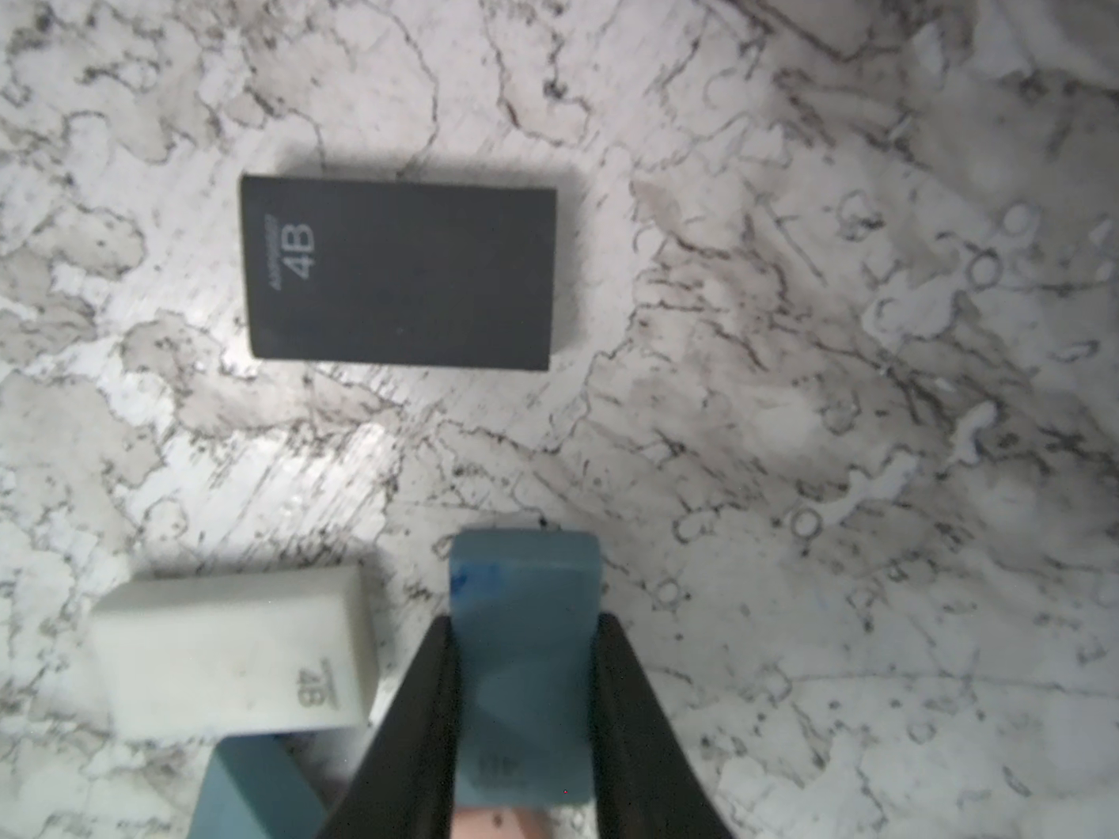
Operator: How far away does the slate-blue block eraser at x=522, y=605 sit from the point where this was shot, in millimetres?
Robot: roughly 85 millimetres
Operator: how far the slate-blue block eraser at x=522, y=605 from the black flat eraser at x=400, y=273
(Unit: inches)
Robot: roughly 2.1 inches
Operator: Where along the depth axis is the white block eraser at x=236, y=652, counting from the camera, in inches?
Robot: roughly 3.7 inches
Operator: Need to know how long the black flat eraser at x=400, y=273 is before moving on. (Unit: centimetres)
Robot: roughly 4.6 centimetres
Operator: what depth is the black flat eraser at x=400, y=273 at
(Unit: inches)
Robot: roughly 3.2 inches
